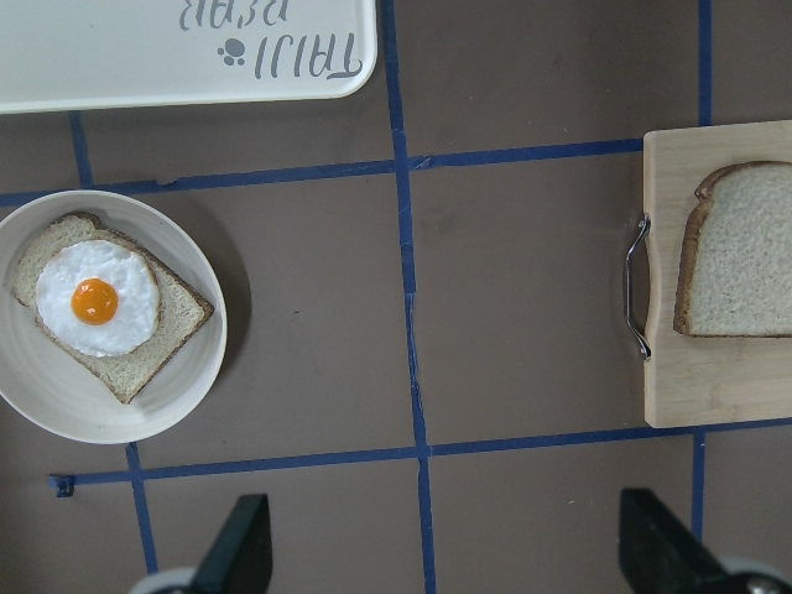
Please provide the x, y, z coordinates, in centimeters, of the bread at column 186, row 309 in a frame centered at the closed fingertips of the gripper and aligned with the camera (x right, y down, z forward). (-17.7, -4.8, 28.7)
